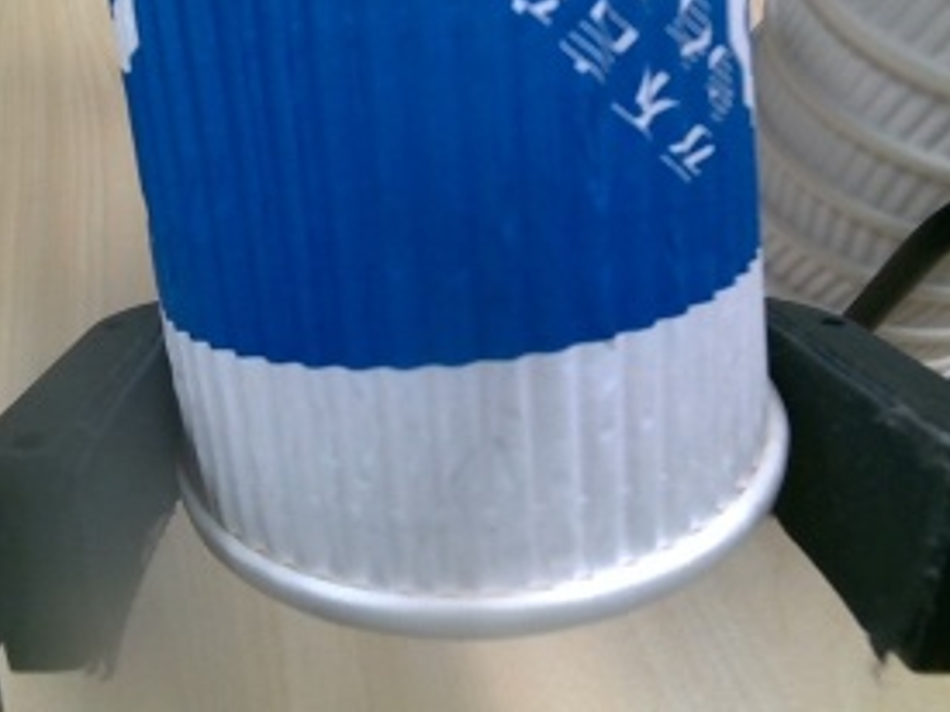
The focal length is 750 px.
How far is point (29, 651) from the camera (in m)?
0.068
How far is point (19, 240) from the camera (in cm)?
28.1
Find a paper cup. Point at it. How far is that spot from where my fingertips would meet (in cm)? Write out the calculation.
Where the fingertips would meet: pixel (451, 340), depth ≈ 11.2 cm
Paper cup: pixel (437, 74), depth ≈ 5.3 cm
Forward = object depth - fingertip depth = 5.3 - 11.2 = -5.9 cm
Right of the fingertips ≈ -0.6 cm
Down from the fingertips ≈ -2.2 cm
Total distance = sqrt(forward^2 + right^2 + down^2) = sqrt((-5.9)^2 + (-0.6)^2 + (-2.2)^2) = 6.3 cm
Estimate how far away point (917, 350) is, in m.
0.160
